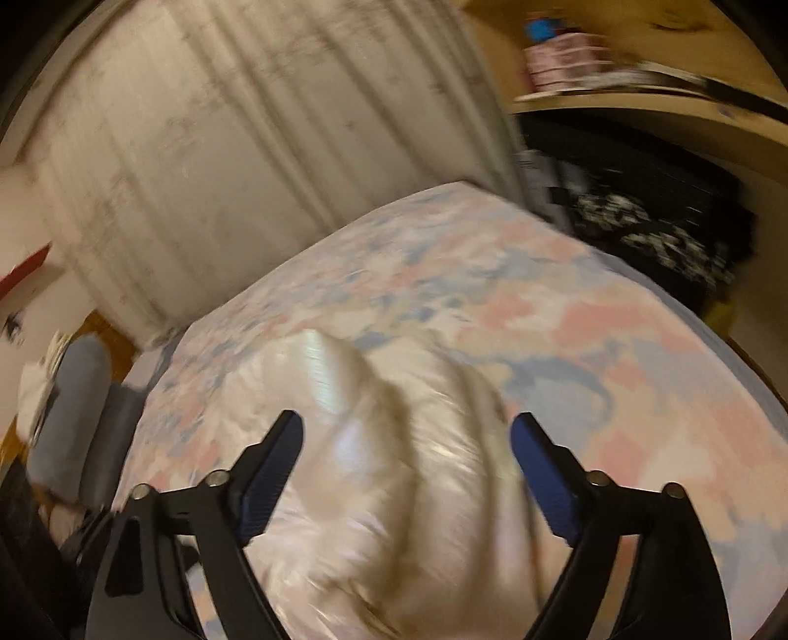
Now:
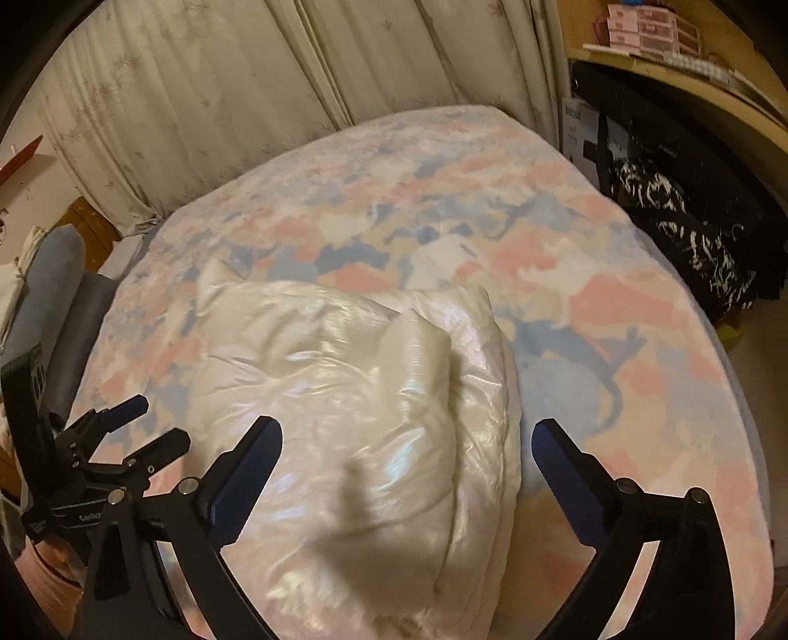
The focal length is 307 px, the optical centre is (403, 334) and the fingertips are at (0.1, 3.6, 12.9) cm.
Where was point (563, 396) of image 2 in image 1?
[561, 408]
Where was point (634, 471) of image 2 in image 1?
[635, 449]
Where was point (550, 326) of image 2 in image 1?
[539, 359]
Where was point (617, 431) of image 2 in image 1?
[613, 421]
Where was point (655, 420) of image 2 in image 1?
[647, 403]
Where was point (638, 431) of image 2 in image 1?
[632, 415]
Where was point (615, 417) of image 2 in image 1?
[609, 411]
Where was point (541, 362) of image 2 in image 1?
[537, 389]
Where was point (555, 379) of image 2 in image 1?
[550, 399]
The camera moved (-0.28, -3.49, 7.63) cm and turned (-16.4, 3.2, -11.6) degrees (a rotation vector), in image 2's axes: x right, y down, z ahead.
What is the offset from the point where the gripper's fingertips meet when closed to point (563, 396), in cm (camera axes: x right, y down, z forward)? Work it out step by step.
Same point in image 1: (561, 408)
Lens distortion: too large to triangulate
Depth ≈ 26.8 cm
Right of the camera ≈ 15.7 cm
Down from the camera ≈ 6.0 cm
Offset = (right, down, depth) - fingertips = (15.7, 6.0, 26.8) - (0.1, 3.6, 12.9) = (15.6, 2.4, 13.9) cm
Between the fingers? no
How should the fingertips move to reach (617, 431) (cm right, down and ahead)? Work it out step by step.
Same point in image 1: (613, 421)
Lens distortion: too large to triangulate
Depth ≈ 22.9 cm
Right of the camera ≈ 20.3 cm
Down from the camera ≈ 9.1 cm
Offset = (right, down, depth) - fingertips = (20.3, 9.1, 22.9) - (0.1, 3.6, 12.9) = (20.2, 5.5, 10.0) cm
Between the fingers? no
